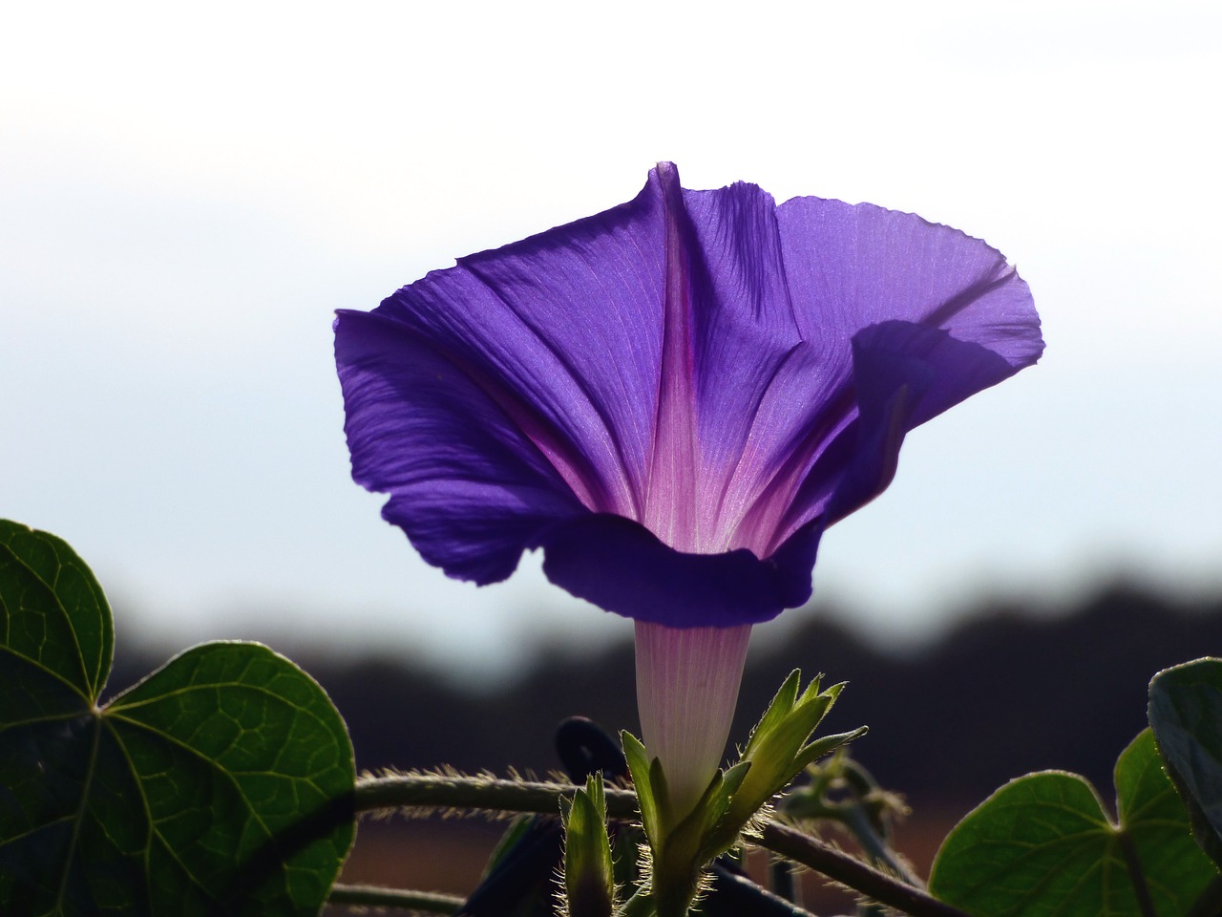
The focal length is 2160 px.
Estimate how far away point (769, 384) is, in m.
0.185
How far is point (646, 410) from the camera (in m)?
0.184
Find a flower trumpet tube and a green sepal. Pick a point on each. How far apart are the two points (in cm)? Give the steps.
Flower trumpet tube: at (672, 407), depth ≈ 18.5 cm
Green sepal: at (784, 745), depth ≈ 17.3 cm
Difference in the image plane ≈ 2.9 cm
Depth difference = 18.5 − 17.3 = 1.2 cm
Total distance = √(difference in the image plane² + depth difference²) = √(2.9² + 1.2²) = 3.1 cm
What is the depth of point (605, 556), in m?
0.158
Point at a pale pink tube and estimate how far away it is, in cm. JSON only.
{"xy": [687, 702], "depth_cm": 17.6}
